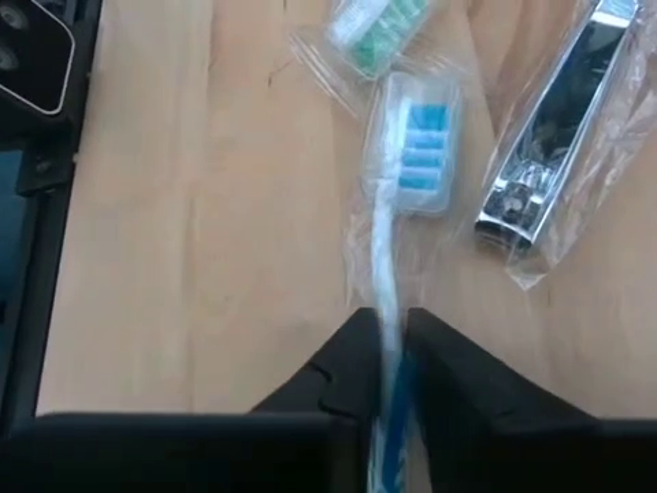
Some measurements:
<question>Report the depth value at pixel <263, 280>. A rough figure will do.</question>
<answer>12 cm</answer>
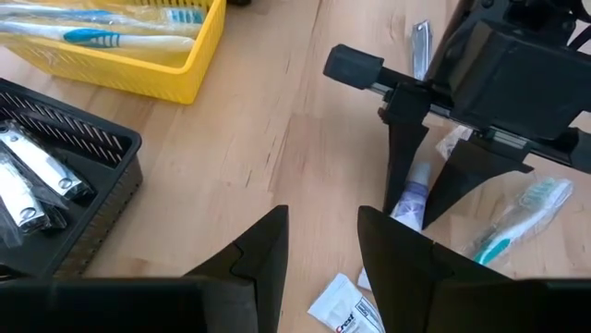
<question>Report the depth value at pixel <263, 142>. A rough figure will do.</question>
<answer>24 cm</answer>
